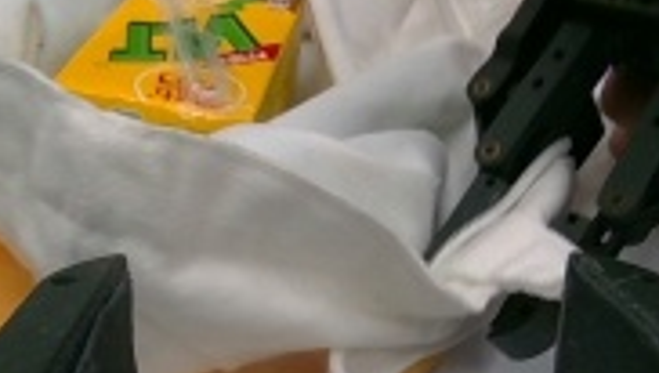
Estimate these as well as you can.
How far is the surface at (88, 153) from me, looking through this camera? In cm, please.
16
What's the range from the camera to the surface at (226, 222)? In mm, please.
166
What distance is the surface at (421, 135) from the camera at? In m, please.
0.24
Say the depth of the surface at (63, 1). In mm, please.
298
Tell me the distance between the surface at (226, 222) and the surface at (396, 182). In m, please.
0.06
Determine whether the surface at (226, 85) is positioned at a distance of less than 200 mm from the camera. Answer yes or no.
No.
